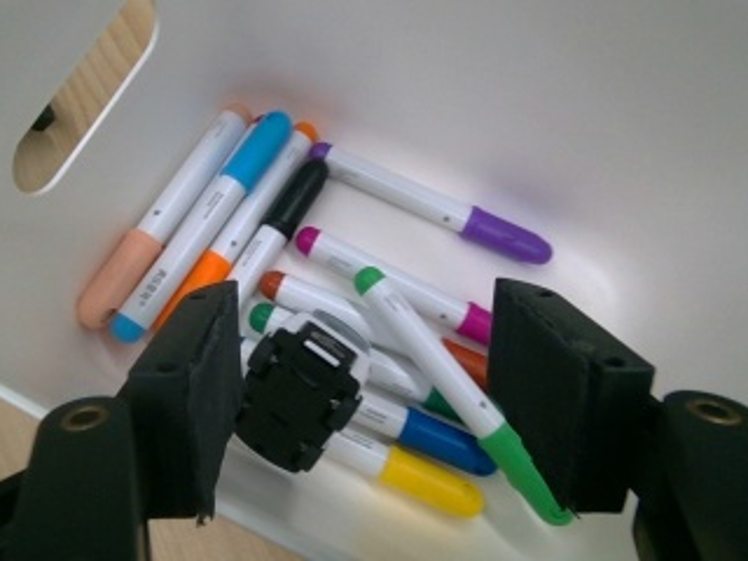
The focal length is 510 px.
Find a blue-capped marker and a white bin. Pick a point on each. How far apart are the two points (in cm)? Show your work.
Blue-capped marker: pixel (251, 160), depth ≈ 25.0 cm
White bin: pixel (611, 118), depth ≈ 19.5 cm
Offset across the image ≈ 14.7 cm
Depth offset = 25.0 - 19.5 = 5.5 cm
Total distance = √(offset across the image² + depth offset²) = √(14.7² + 5.5²) = 15.7 cm
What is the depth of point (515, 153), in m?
0.24
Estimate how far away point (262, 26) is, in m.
0.23
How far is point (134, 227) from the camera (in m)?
0.23
